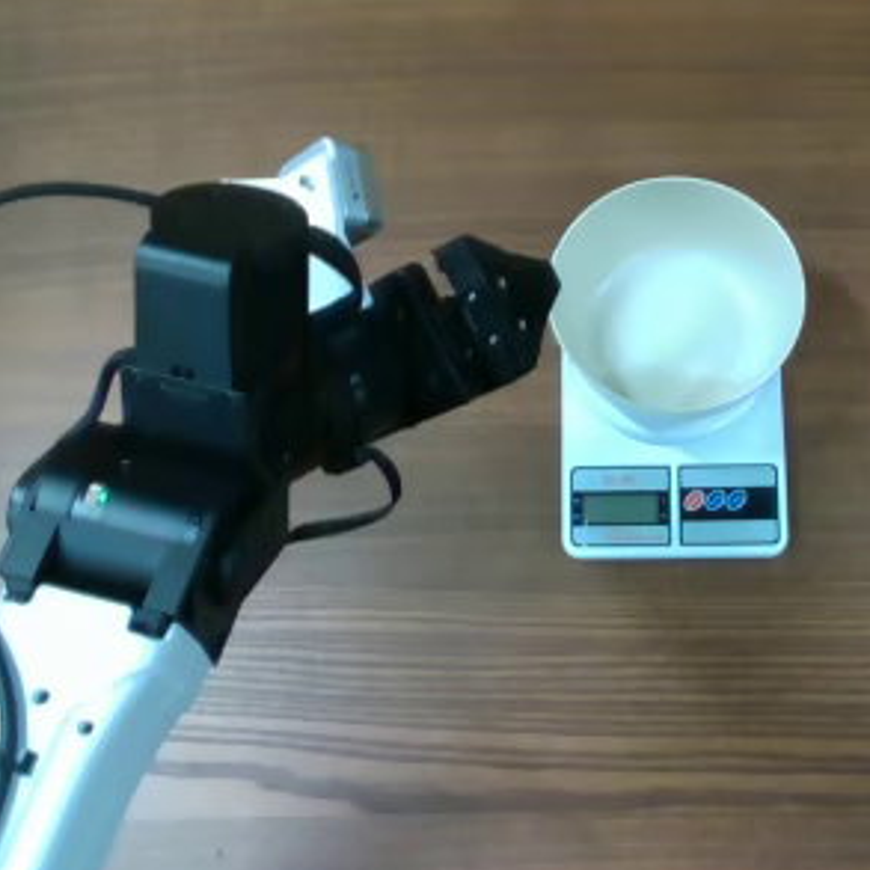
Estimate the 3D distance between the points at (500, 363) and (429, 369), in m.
0.03
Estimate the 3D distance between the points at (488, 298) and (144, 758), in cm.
24.2
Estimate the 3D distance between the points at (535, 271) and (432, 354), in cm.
8.4
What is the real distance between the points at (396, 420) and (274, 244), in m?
0.14
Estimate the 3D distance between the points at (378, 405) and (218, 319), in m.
0.12
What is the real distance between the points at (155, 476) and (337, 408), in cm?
10.4
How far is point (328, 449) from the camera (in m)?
0.57
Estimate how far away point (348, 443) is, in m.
0.58
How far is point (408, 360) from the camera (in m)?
0.60
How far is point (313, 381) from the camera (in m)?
0.56
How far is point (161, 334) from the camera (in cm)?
48.9
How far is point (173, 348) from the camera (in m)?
0.49
